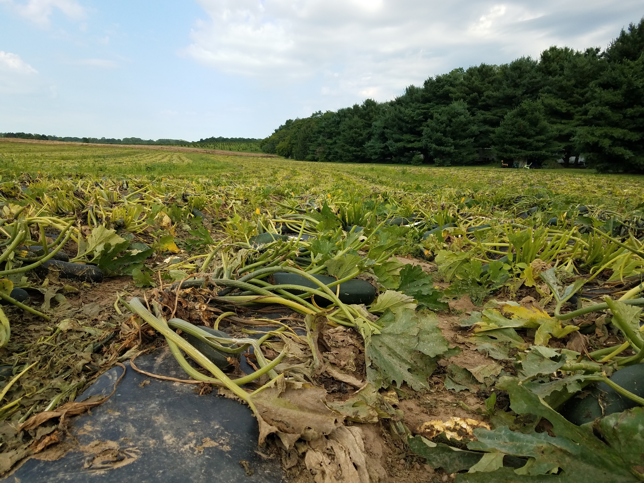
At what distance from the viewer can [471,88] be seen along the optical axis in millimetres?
29281

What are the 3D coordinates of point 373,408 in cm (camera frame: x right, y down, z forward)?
(15, 49, 110)

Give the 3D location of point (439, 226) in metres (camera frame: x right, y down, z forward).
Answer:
(1.20, -0.16, 3.78)

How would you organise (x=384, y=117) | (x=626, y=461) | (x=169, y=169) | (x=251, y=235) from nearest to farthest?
1. (x=626, y=461)
2. (x=251, y=235)
3. (x=169, y=169)
4. (x=384, y=117)

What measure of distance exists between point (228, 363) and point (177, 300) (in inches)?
13.3

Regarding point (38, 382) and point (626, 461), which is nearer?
point (626, 461)

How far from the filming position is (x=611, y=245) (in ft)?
7.84

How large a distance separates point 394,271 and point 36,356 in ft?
5.67

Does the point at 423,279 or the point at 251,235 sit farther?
the point at 251,235

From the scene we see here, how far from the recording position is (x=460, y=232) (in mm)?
3449

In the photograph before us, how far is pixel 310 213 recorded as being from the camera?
12.7 ft

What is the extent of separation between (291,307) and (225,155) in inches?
1764

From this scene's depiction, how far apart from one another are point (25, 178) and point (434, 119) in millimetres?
26236

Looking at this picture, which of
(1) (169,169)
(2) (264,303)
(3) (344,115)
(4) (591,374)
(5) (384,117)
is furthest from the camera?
(3) (344,115)

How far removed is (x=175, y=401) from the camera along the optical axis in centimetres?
106

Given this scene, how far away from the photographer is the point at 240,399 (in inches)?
42.3

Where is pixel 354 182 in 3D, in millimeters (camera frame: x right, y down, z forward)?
(919, -1658, 10344)

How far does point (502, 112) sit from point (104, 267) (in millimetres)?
30949

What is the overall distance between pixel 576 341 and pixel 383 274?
908 millimetres

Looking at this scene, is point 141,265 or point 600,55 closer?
point 141,265

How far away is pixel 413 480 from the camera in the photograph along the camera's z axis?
40.3 inches

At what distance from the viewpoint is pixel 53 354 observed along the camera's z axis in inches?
52.6

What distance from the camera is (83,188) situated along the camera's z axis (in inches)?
169
